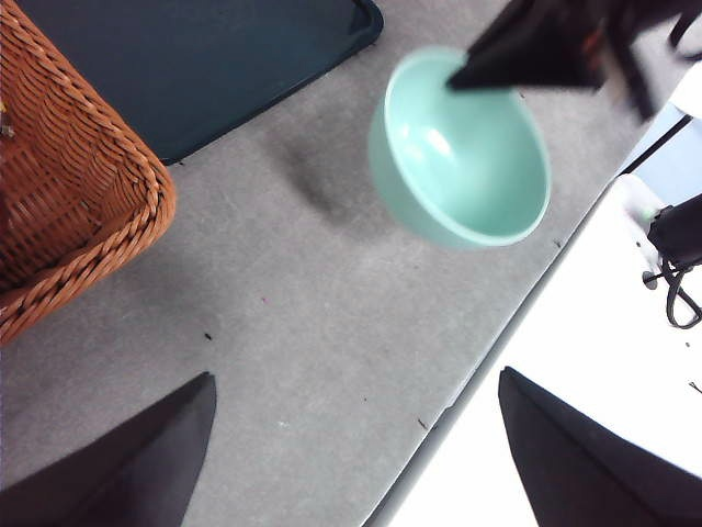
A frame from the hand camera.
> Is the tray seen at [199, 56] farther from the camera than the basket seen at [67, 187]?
Yes
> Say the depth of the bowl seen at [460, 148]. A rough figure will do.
Approx. 36 centimeters
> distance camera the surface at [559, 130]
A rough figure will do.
Approx. 51 centimeters
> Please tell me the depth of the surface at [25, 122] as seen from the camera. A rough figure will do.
Approx. 29 centimeters
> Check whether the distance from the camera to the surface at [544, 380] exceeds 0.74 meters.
No
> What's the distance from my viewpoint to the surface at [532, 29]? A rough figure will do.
Approx. 27 centimeters
